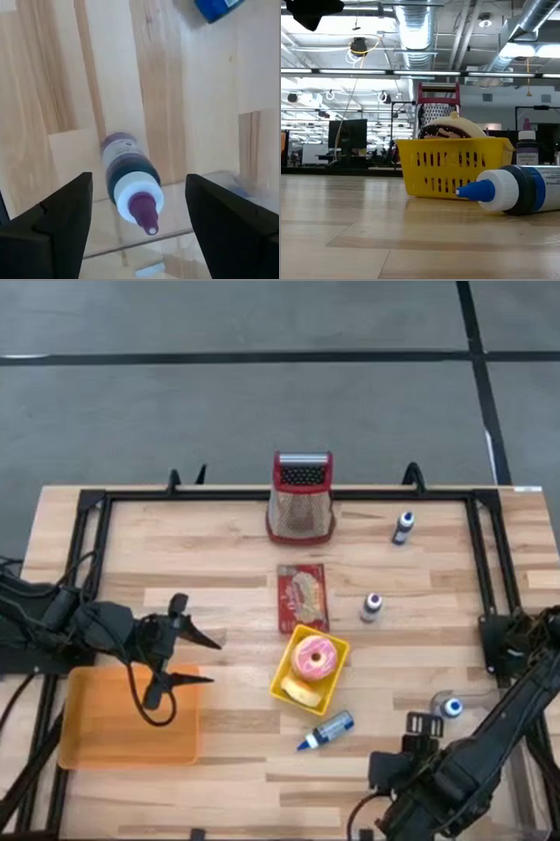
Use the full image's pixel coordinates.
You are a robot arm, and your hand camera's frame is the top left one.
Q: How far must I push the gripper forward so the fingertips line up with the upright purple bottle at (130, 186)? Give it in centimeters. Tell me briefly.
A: Roughly 2.8 cm ahead of the tips.
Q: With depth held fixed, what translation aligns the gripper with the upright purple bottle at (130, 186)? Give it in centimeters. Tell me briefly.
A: Translate 0.3 cm to the left and 1.8 cm down.
